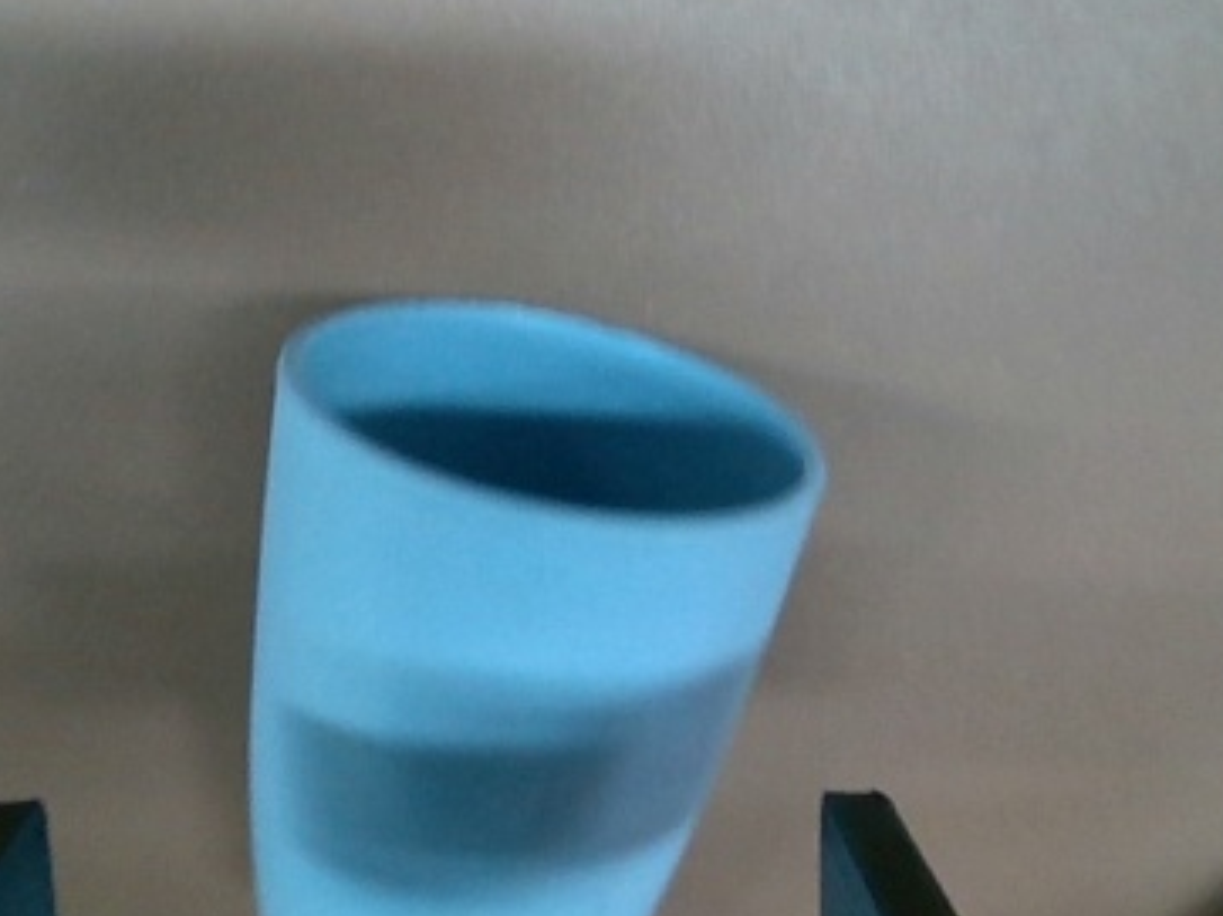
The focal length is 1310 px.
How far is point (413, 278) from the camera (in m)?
0.210
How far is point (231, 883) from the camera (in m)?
0.234
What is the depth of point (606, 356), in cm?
20.9
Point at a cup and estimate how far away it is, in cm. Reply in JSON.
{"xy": [535, 518], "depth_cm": 15.2}
